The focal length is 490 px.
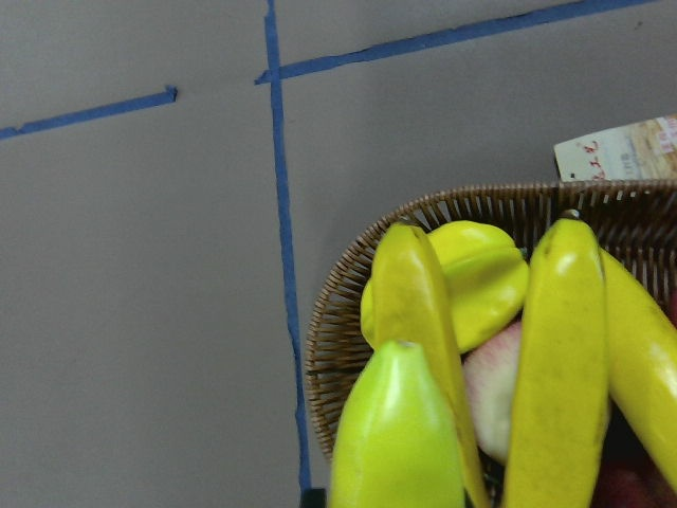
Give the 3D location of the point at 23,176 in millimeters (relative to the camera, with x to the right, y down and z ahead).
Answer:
(-295, -71, 456)

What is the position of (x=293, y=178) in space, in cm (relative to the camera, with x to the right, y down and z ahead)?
(-3.5, -5.6, 36.8)

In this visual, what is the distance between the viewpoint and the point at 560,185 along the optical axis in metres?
0.267

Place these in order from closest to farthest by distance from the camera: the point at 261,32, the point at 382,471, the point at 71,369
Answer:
the point at 382,471
the point at 261,32
the point at 71,369

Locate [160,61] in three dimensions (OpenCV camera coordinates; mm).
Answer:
(-149, -158, 405)

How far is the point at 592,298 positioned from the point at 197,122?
31.5 cm

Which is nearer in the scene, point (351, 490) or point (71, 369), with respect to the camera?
point (351, 490)

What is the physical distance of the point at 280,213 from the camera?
0.372 m

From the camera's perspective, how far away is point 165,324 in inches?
16.09

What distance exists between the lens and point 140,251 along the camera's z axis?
0.415 metres

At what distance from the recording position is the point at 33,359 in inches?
17.98

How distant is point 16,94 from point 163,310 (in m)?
0.255

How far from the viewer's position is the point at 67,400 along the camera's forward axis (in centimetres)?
44.5

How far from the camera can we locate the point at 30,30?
0.450 meters

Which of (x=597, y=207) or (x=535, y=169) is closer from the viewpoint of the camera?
(x=597, y=207)

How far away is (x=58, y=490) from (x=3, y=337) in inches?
6.05

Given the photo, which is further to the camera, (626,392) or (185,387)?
(185,387)

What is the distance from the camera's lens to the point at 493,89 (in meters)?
0.322

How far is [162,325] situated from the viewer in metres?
0.409

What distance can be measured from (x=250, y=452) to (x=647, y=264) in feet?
1.012

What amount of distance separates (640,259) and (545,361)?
4.78 inches

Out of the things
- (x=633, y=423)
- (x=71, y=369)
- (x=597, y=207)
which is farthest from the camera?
(x=71, y=369)
